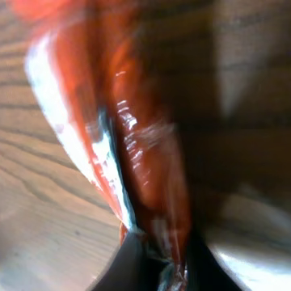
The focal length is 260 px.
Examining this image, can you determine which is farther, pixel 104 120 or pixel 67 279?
pixel 67 279

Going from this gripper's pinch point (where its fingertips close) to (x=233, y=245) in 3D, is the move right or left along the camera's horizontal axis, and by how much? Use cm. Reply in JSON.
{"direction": "right", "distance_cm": 2.5}

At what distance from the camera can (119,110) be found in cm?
8.1

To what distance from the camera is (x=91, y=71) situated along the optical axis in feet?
0.270

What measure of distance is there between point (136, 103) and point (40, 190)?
11.7 cm

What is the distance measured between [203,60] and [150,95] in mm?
20

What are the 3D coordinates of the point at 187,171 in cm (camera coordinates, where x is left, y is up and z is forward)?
(-1.4, -0.8, 8.6)

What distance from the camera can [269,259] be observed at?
7.9 centimetres

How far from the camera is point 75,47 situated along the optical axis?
0.270 ft

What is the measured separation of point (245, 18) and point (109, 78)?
0.137ft

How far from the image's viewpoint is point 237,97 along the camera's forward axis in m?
0.066

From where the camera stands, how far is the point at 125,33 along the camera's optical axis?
7.8 centimetres

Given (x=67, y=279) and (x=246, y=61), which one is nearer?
(x=246, y=61)

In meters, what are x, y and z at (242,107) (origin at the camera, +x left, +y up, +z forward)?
(-0.025, 0.010, 0.066)

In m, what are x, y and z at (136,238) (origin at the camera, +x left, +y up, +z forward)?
(0.002, -0.027, 0.078)

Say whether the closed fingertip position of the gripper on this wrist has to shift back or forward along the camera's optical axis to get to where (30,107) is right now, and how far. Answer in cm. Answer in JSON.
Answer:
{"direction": "forward", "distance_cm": 4.0}

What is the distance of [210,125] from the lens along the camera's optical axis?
0.242 feet

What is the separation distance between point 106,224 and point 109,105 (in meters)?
0.075

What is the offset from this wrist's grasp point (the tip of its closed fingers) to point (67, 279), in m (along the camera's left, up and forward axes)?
(0.066, -0.071, 0.115)

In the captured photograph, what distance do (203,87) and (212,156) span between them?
0.021 m

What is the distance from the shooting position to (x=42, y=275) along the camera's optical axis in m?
0.252

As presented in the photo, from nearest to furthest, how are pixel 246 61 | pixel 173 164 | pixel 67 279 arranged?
pixel 246 61, pixel 173 164, pixel 67 279

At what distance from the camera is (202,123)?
75 mm

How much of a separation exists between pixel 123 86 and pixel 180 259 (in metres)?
0.055

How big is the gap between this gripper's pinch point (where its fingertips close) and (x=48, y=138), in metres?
0.077

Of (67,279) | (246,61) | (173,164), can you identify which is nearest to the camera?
(246,61)
